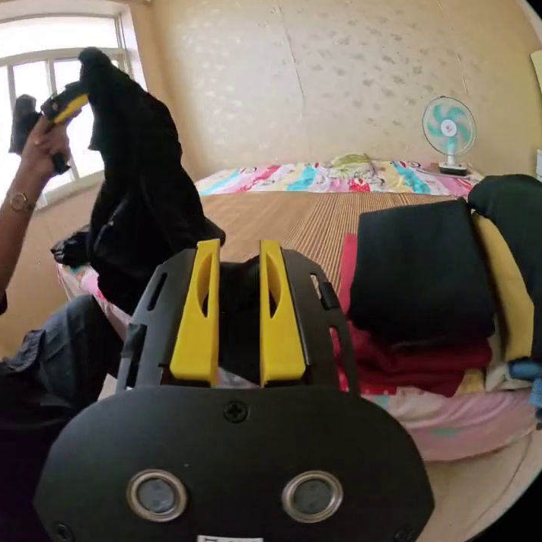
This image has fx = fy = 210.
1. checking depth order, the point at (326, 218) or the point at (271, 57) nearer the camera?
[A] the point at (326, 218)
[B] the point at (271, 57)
A
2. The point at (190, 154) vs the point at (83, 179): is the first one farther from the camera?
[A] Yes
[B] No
A
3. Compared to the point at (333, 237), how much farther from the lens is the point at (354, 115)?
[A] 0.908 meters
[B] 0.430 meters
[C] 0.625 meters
C
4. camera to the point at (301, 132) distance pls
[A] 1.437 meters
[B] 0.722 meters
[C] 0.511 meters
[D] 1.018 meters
A
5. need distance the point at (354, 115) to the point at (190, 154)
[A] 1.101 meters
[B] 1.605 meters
B
